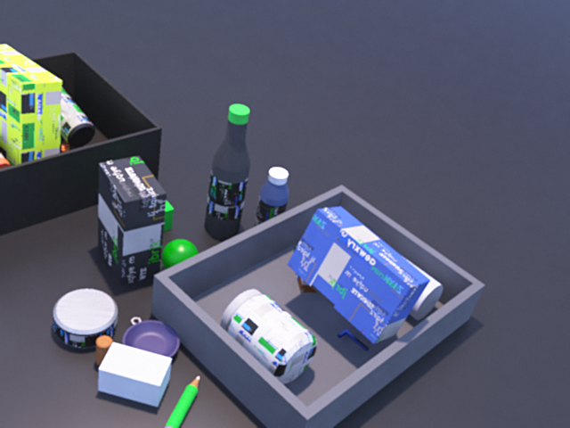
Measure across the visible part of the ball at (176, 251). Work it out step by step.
Actual size ≈ 5.1 cm
Opposite edges: (161, 259), (191, 244)
Size in the image = sqrt((191 - 161)^2 + (259 - 244)^2) = 34 px
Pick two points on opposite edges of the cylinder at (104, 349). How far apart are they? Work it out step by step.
Actual size ≈ 3.1 cm
Opposite edges: (104, 336), (104, 359)
Size in the image = 359 - 336 = 23 px
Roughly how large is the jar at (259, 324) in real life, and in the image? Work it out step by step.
Actual size ≈ 13.4 cm
Opposite edges: (233, 299), (306, 367)
Size in the image = sqrt((306 - 233)^2 + (367 - 299)^2) = 100 px
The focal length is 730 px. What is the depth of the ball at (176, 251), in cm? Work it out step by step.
Distance from the camera = focal length * actual size / size in the image = 730 * 5.1 / 34 = 109.5 cm
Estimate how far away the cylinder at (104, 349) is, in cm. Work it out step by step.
Distance from the camera = focal length * actual size / size in the image = 730 * 3.1 / 23 = 98.4 cm
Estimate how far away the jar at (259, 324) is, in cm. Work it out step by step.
Distance from the camera = focal length * actual size / size in the image = 730 * 13.4 / 100 = 97.8 cm
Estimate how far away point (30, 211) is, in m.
1.138
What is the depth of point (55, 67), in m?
1.367
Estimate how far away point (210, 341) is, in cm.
96.0
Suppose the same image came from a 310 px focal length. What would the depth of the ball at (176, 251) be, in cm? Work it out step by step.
Distance from the camera = focal length * actual size / size in the image = 310 * 5.1 / 34 = 46.5 cm
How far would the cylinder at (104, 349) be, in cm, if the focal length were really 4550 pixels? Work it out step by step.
Distance from the camera = focal length * actual size / size in the image = 4550 * 3.1 / 23 = 613.3 cm
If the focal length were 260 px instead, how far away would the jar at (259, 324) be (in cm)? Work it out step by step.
Distance from the camera = focal length * actual size / size in the image = 260 * 13.4 / 100 = 34.8 cm
